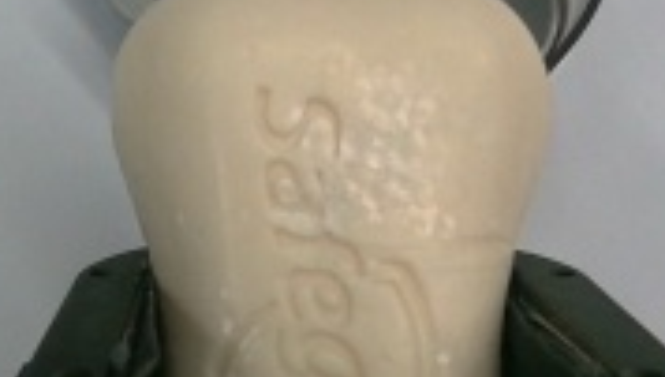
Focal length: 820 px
Q1. In terms of distance from the camera, does the surface at x=39, y=110 exceed the surface at x=326, y=181?
A1. yep

Q2. What depth does the camera see the surface at x=214, y=255 at, in mm?
A2. approximately 81 mm

Q3. Which is closest to the camera between the surface at x=659, y=128 and the cream soap bar at pixel x=334, y=363?
A3. the cream soap bar at pixel x=334, y=363

Q4. What's the distance from my viewpoint to the surface at x=274, y=274, in mm?
A4. approximately 80 mm

